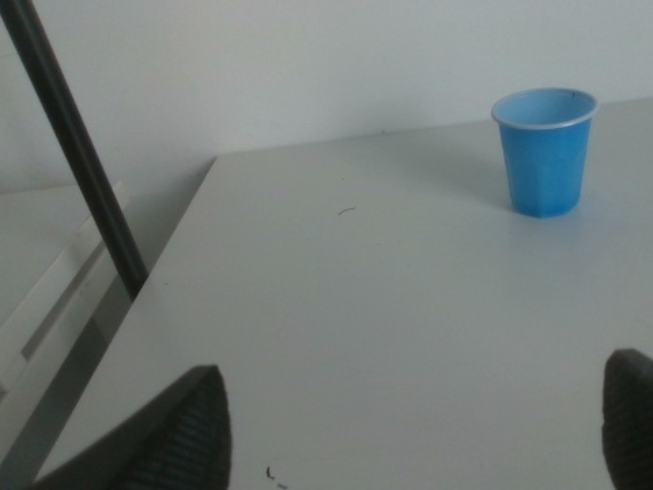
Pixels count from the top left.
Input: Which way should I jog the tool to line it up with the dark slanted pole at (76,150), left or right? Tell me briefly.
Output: Left.
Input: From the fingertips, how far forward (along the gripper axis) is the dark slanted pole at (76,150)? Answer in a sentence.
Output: That'd be 11.9 inches.
